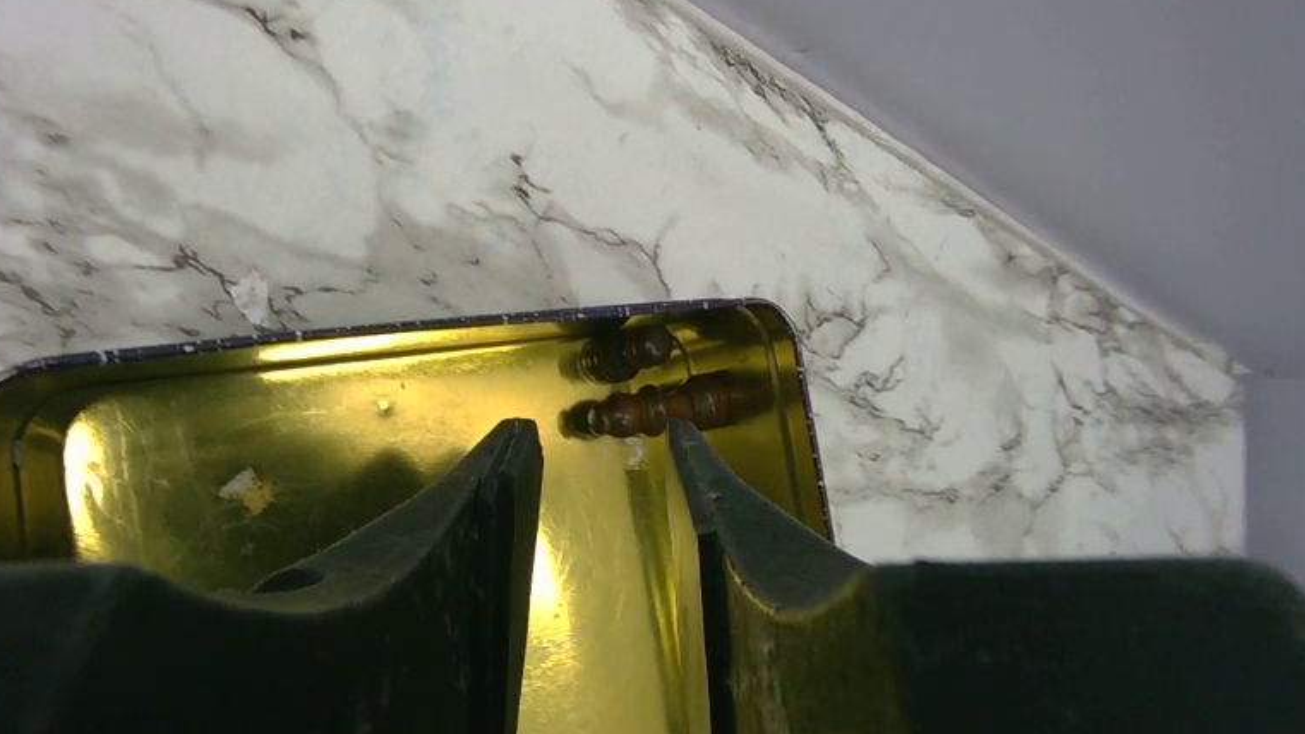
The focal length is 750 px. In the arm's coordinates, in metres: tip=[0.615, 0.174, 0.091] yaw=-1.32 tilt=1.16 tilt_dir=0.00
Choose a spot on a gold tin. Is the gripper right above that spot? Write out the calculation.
Gold tin: at (196, 457)
Spot straight below the gripper: (489, 454)
Error right in the image ≈ -0.071 m
Error up in the image ≈ -0.003 m
Image right, in the arm's axes = (cos(yaw), sin(yaw)) = (cos(-1.32), sin(-1.32)) = (0.248, -0.969)
Image up, in the arm's axes = (-sin(yaw), cos(yaw)) = (0.969, 0.248)
Move = error right × image right + error up × image up = -0.071 × (0.248, -0.969) + (-0.003) × (0.969, 0.248) = (-0.021, 0.068) m
Target = tip + move = (0.615, 0.174) + (-0.021, 0.068) = (0.594, 0.242) m
Length of the move = √((-0.021)² + 0.068²) = 0.071 m
Lined up (within 0.02 m)? 0.071 ≥ 0.02, so no
